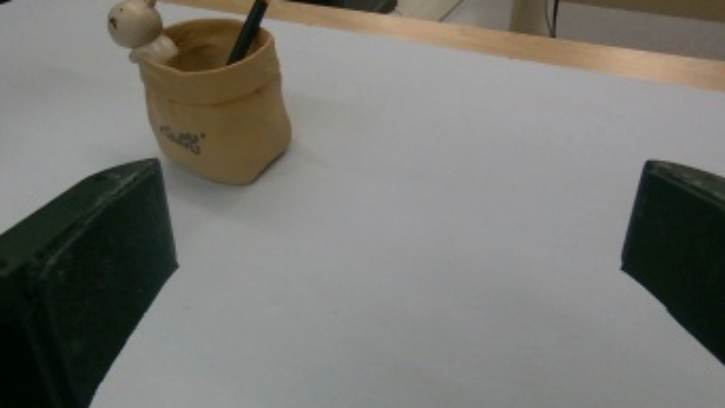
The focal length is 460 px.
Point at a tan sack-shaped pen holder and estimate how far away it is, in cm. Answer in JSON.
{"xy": [220, 121], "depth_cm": 24.6}
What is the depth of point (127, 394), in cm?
18.4
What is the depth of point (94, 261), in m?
0.065
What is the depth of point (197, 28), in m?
0.279
